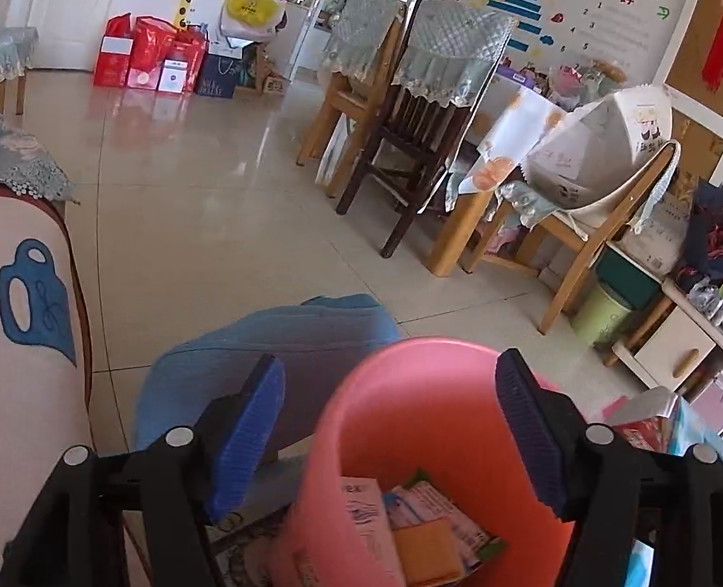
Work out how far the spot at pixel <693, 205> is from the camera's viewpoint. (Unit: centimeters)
The camera is separated from the spot at pixel <693, 205> by 108.5cm.
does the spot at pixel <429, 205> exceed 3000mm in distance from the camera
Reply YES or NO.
NO
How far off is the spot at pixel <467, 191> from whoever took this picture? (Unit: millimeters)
From the lens, the spot at pixel <467, 191> is about 1278mm away.
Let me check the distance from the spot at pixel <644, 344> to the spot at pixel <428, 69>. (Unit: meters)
The distance from the spot at pixel <644, 344> to the spot at pixel <428, 69> is 1.340m.
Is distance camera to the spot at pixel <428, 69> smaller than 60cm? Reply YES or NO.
NO
